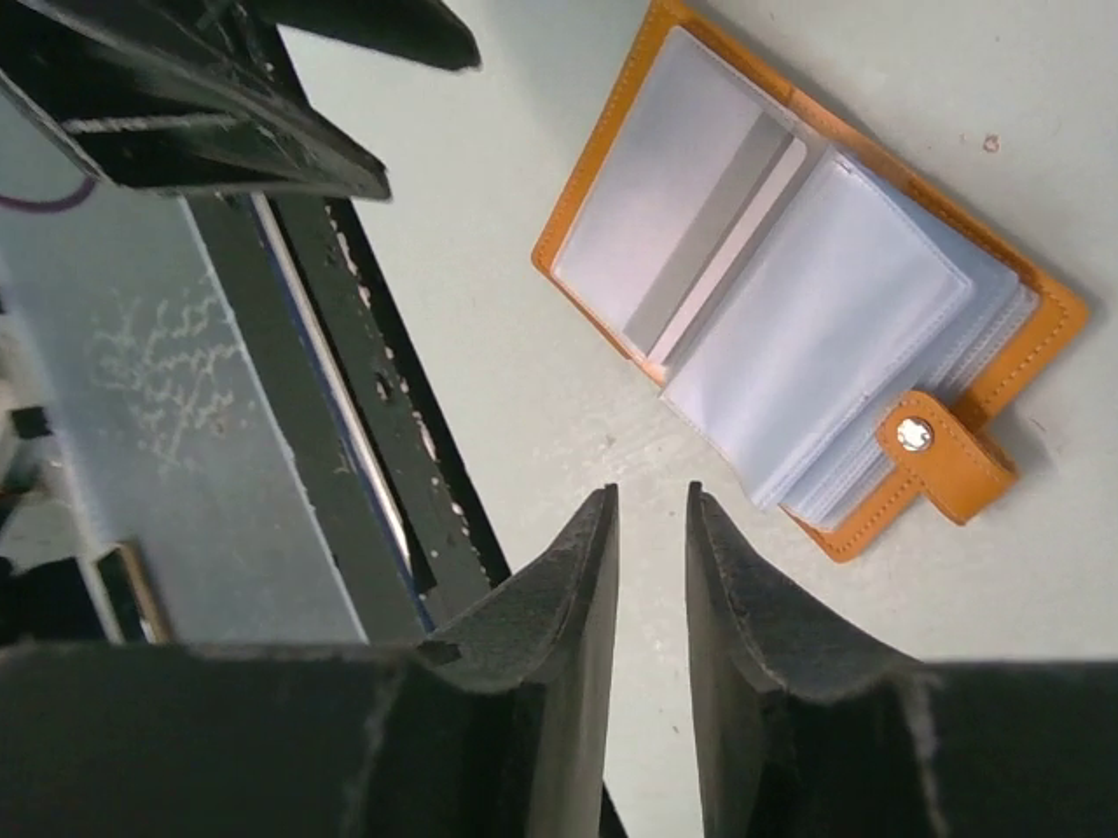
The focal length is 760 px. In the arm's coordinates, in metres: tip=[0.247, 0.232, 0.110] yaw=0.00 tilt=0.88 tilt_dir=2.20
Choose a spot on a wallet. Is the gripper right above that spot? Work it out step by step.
Wallet: pixel (839, 322)
Going straight down, the gripper lands at: (827, 422)
Error right in the picture ≈ 0.002 m
Error up in the picture ≈ 0.029 m
Picture right, in the arm's axes = (cos(yaw), sin(yaw)) = (cos(0.00), sin(0.00)) = (1.000, 0.000)
Picture up, in the arm's axes = (-sin(yaw), cos(yaw)) = (0.000, 1.000)
Move = error right × picture right + error up × picture up = 0.002 × (1.000, 0.000) + 0.029 × (0.000, 1.000) = (0.002, 0.029) m
Target = tip + move = (0.247, 0.232) + (0.002, 0.029) = (0.249, 0.261) m
Length of the move = √(0.002² + 0.029²) = 0.029 m
Lined up (within 0.02 m)? 0.029 ≥ 0.02, so no
